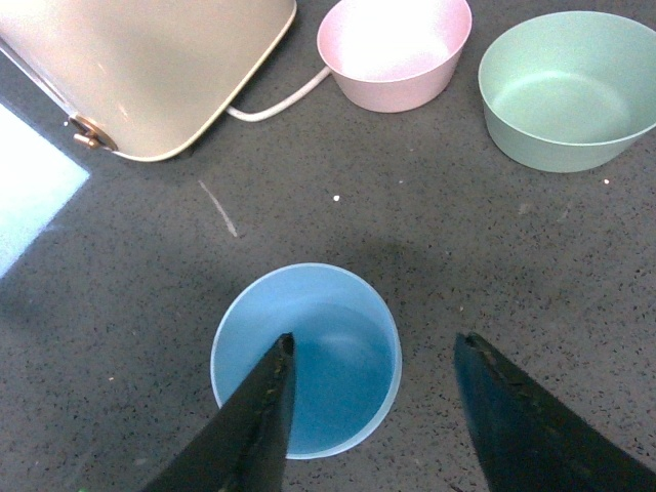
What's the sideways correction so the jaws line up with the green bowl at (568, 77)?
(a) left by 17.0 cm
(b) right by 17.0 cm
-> (b) right by 17.0 cm
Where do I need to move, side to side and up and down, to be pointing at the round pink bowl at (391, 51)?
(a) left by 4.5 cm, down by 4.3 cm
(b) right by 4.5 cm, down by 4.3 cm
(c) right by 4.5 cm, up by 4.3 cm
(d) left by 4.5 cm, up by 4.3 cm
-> (c) right by 4.5 cm, up by 4.3 cm
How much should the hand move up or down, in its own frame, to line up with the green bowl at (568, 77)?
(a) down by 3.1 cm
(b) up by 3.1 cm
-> (b) up by 3.1 cm
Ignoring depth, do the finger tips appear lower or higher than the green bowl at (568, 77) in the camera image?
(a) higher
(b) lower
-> (b) lower
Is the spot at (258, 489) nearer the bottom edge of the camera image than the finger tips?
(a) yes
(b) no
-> (a) yes
